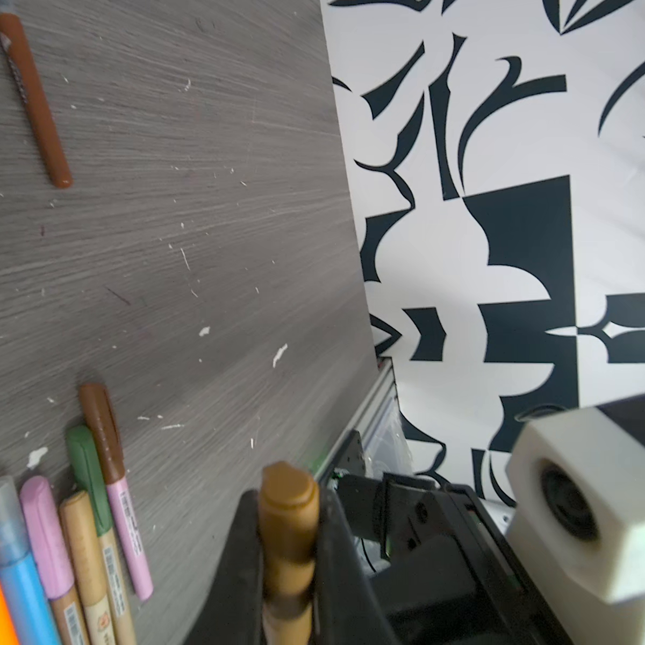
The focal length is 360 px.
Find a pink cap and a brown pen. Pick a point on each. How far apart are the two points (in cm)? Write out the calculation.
Pink cap: at (36, 493), depth ~ 17.9 cm
Brown pen: at (54, 144), depth ~ 19.8 cm
Difference across the image ~ 17.1 cm
Depth difference = 19.8 - 17.9 = 1.9 cm
Straight-line distance = sqrt(difference across the image**2 + depth difference**2) = sqrt(17.1**2 + 1.9**2) = 17.2 cm
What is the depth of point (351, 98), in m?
0.61
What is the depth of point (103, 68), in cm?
23.5
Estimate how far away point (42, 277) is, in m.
0.20
